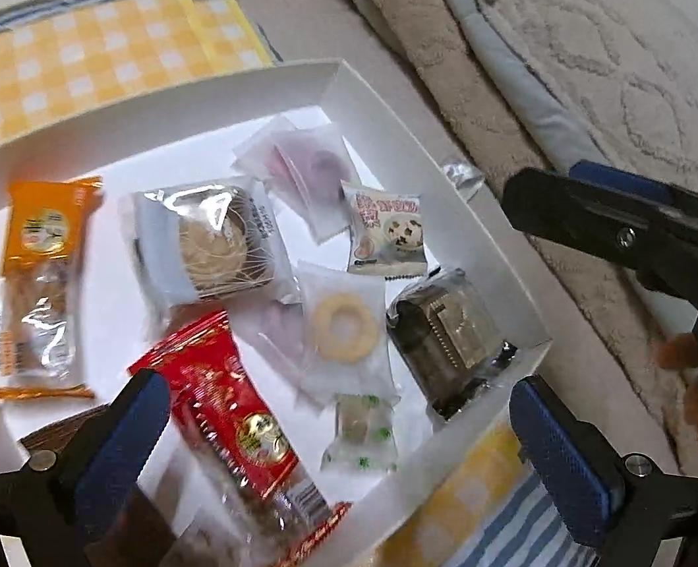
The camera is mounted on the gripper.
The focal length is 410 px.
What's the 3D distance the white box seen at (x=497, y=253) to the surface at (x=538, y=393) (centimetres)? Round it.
~18 cm
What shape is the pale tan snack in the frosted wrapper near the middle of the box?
A ring with a hole in the middle
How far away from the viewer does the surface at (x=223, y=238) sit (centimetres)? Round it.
~20 cm
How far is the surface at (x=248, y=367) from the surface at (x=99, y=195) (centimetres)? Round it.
~13 cm
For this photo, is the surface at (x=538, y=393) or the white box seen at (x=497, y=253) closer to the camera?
The surface at (x=538, y=393)
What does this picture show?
A gripper is held over an open white box of individually wrapped snacks, with checkered cloth and beige textiles around it.
